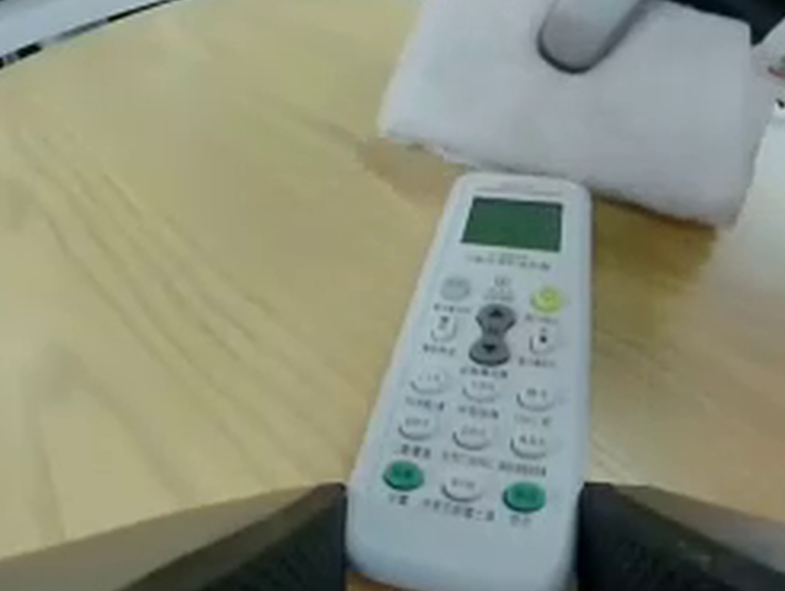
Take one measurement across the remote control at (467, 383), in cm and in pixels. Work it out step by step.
Real size: about 4.6 cm
Edges: (388, 372), (590, 402)
Apparent size = sqrt((590 - 388)^2 + (402 - 372)^2) = 204 px
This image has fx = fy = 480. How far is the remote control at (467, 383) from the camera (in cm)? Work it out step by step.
Depth = focal length * real size / apparent size = 480 * 4.6 / 204 = 10.8 cm
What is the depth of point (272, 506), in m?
0.078
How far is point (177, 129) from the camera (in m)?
0.223
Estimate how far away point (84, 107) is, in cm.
24.1
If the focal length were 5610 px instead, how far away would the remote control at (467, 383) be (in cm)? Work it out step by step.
Depth = focal length * real size / apparent size = 5610 * 4.6 / 204 = 126.5 cm
